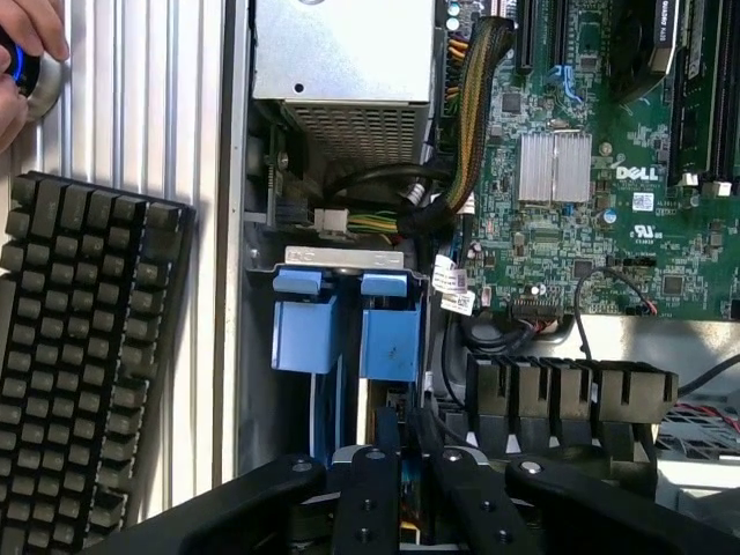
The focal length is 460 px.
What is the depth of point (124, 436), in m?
0.318
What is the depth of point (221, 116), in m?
0.336
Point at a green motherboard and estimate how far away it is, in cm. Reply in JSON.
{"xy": [664, 236], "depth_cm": 29.4}
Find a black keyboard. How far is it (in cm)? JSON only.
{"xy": [94, 259], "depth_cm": 31.2}
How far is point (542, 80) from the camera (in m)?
0.295
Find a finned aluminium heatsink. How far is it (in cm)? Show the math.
Position in the image: (553, 158)
Edges: (519, 168), (590, 168)
Size in the image = 590 − 519 = 71 px
Real size ≈ 4.4 cm
Distance = focal length × real size / size in the image = 460 × 4.4 / 71 = 28.5 cm
